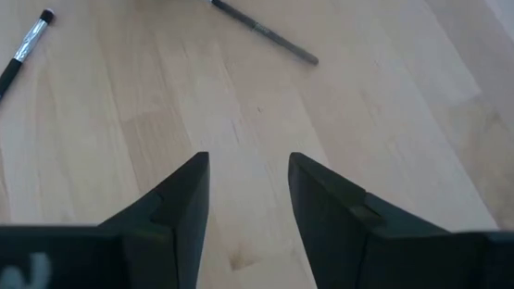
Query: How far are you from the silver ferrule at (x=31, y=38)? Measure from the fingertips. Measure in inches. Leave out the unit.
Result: 9.7
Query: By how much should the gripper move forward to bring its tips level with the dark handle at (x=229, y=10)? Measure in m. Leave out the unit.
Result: 0.186
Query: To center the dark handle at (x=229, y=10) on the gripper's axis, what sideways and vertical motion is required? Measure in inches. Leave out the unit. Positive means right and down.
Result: -0.2, -2.2
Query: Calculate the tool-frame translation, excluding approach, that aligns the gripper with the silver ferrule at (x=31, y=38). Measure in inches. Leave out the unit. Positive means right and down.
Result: -6.9, -1.3
